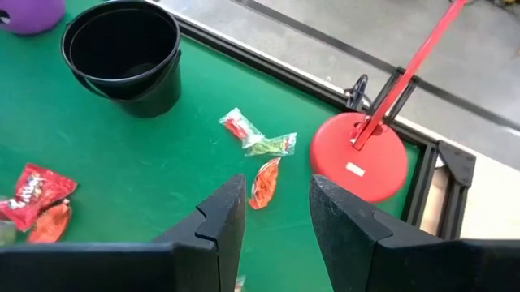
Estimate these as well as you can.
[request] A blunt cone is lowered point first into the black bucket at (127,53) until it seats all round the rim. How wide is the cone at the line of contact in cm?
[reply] 13.8 cm
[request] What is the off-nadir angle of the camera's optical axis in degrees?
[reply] 25°
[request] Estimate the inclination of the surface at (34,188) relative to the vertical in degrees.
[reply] 82°
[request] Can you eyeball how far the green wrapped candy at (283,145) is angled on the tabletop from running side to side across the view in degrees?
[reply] 3°
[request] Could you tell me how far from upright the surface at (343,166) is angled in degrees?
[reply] 85°
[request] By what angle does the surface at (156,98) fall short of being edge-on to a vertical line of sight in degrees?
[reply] 13°
